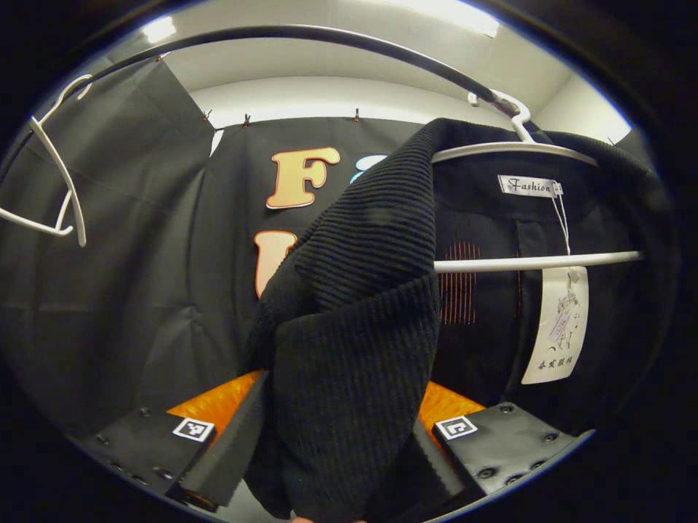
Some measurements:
The estimated depth of the spot at x=363, y=285 from the camera is 10 cm.
The segment joining the spot at x=455, y=408 and the spot at x=363, y=285 has a length of 8 cm.
From the camera, the spot at x=171, y=267 is more distant than the spot at x=455, y=408 by 59 cm.
Between the spot at x=254, y=152 and the spot at x=162, y=357, the more distant from the lens is the spot at x=254, y=152.
The spot at x=215, y=233 sits 82 cm from the camera.
The estimated depth of the spot at x=150, y=166 from the camera is 53 cm.
